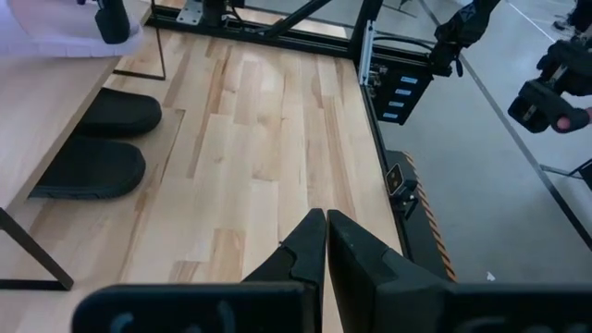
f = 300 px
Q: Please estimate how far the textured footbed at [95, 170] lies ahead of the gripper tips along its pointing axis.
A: Roughly 28.8 cm
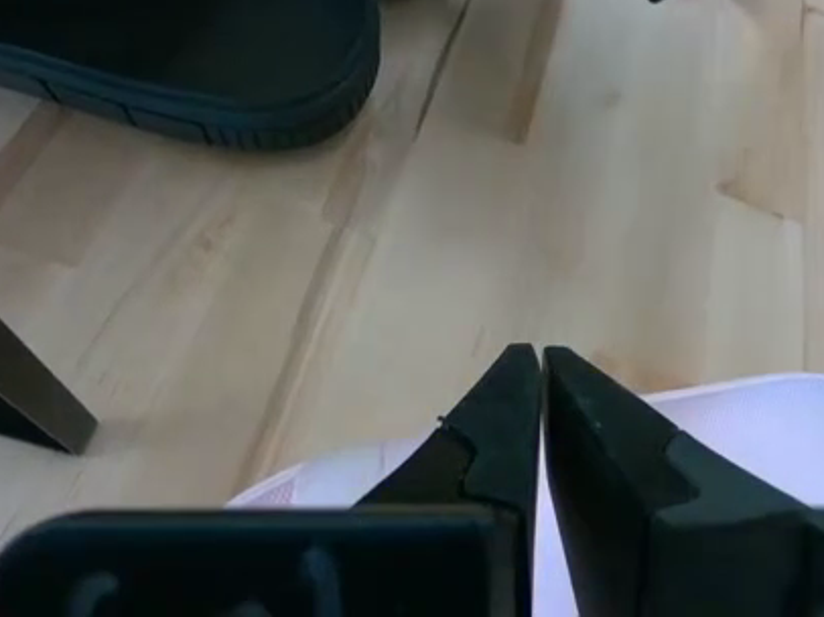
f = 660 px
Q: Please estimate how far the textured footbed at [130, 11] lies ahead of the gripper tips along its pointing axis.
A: Roughly 18.2 cm
